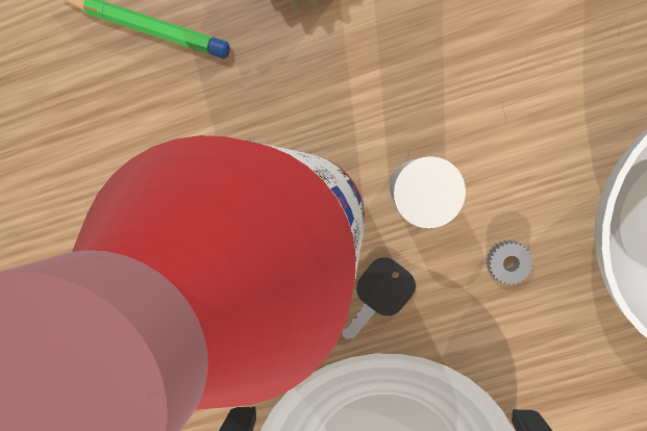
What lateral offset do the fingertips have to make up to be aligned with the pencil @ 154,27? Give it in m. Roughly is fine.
That's 0.11 m to the left.
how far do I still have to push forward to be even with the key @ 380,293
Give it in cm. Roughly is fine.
About 10 cm.
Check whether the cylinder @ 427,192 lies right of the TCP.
yes
